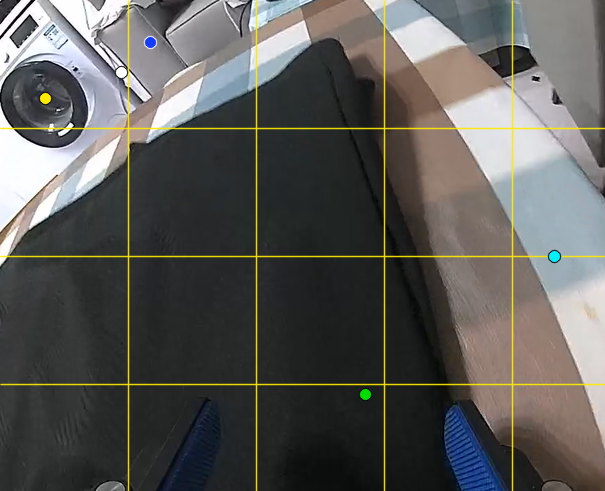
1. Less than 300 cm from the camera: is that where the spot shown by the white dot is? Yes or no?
Yes
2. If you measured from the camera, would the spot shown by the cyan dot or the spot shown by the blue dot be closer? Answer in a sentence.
When the spot shown by the cyan dot and the spot shown by the blue dot are compared by distance to the camera, the closer is the spot shown by the cyan dot.
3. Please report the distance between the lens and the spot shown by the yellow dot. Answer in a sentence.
From the viewpoint of this photo, the spot shown by the yellow dot is 170.2 cm away.
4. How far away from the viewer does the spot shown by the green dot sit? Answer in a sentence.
The distance from the camera to the spot shown by the green dot is 14.6 cm.
